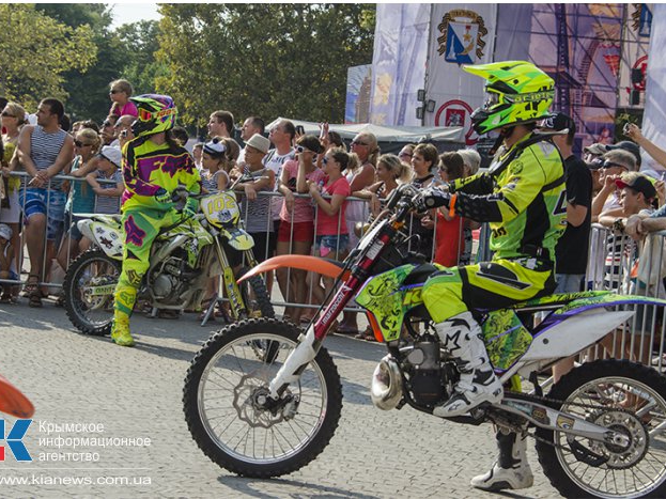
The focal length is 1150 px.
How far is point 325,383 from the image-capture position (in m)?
5.87

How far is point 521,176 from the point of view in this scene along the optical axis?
572 cm

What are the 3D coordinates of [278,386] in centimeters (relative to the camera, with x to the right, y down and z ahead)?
(-28, 70, 586)

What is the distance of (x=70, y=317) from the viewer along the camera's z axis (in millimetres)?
10587

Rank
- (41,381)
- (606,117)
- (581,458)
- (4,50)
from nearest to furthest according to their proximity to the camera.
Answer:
(581,458)
(41,381)
(606,117)
(4,50)

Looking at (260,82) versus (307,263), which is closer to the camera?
(307,263)

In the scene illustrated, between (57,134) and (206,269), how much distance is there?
3.22m

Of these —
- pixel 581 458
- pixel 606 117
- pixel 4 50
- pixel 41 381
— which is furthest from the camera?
pixel 4 50

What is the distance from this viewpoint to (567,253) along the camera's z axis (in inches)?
320

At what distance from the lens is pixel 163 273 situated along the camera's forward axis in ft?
34.1

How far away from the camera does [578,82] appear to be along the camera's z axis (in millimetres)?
32091

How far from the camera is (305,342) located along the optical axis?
5.79 metres

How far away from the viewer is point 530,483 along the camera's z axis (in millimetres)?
5943

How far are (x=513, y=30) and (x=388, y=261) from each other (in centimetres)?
2577

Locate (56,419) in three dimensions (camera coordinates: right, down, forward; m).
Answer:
(-1.66, 1.02, 6.91)

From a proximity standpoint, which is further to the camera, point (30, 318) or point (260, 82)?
point (260, 82)

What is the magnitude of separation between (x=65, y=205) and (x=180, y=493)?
24.7 feet

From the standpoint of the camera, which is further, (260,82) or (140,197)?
(260,82)

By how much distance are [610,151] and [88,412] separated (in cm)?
504

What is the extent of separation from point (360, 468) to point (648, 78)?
1218 centimetres

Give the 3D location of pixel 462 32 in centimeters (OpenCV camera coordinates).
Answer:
(325, -546, 2888)

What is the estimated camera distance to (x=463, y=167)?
10286 mm

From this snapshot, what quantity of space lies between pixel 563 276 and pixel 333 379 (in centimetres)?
290
